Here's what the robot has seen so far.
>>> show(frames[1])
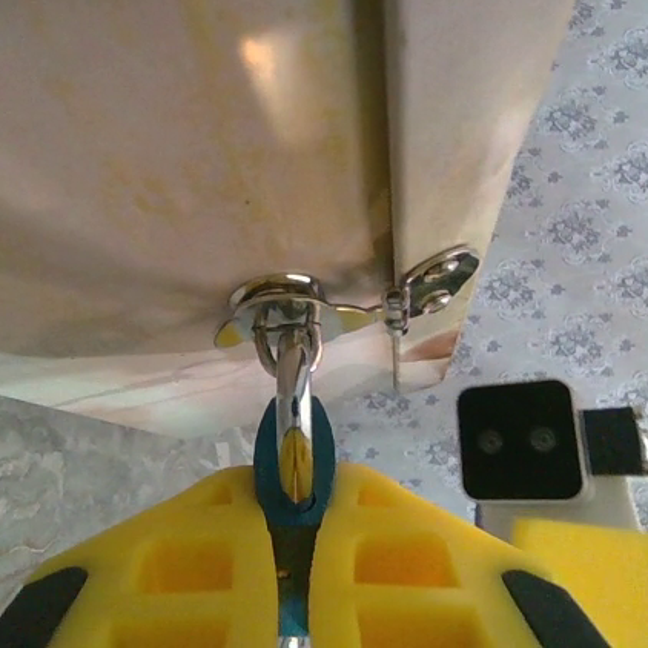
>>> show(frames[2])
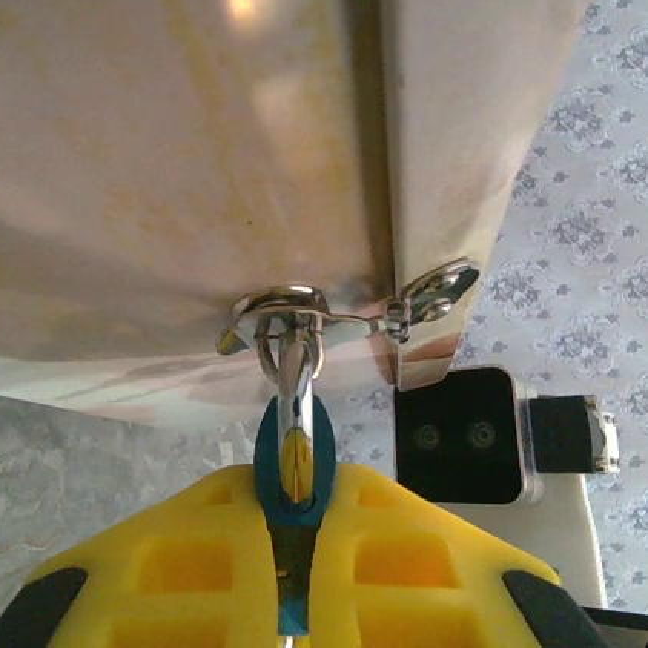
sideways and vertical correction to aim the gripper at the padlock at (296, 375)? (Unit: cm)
Right by 0.0 centimeters, up by 2.5 centimeters

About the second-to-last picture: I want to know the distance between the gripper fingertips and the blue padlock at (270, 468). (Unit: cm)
About 1.5 centimeters

